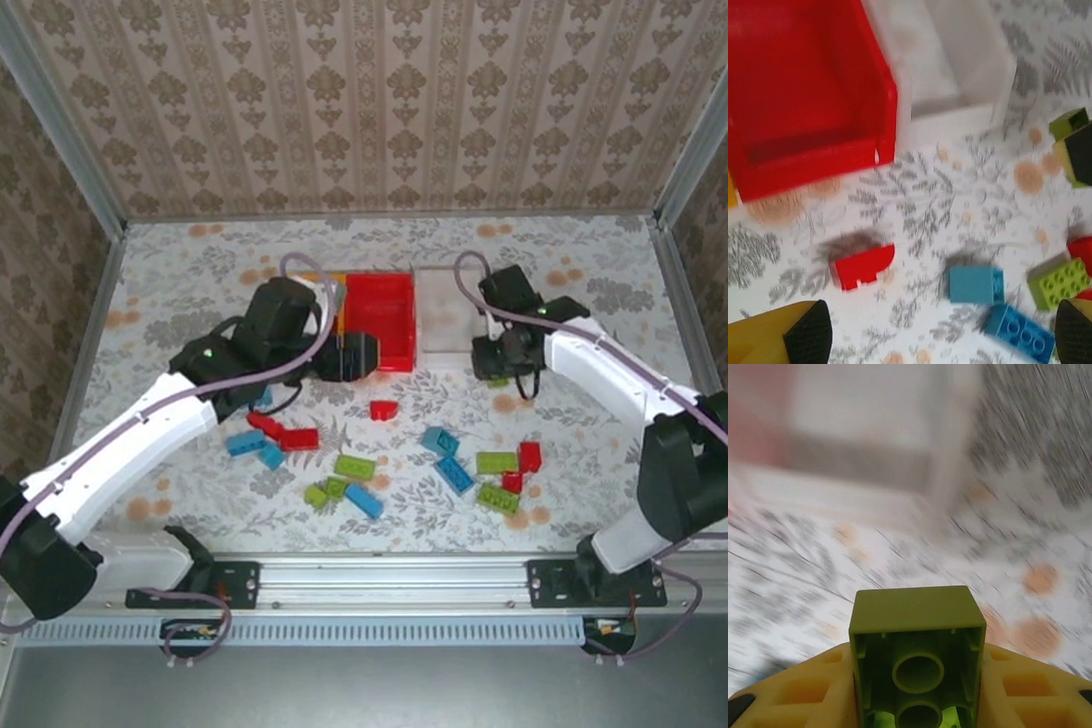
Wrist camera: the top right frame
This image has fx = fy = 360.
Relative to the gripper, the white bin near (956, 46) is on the right.
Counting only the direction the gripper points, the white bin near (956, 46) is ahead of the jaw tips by 33.4 cm.
